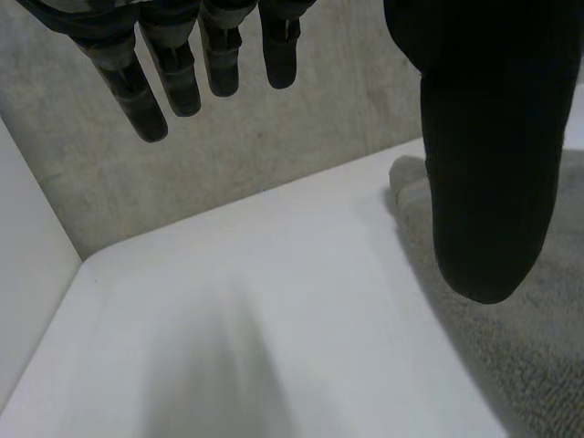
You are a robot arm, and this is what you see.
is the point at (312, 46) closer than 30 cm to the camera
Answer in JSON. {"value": false}
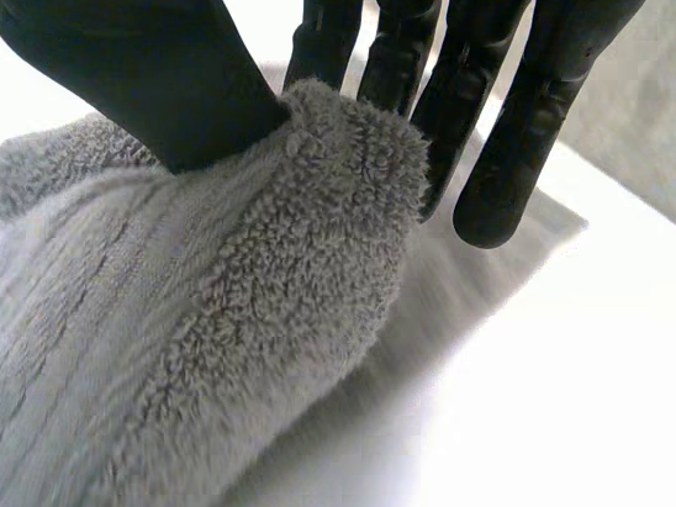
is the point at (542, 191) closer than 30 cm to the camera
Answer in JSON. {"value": false}
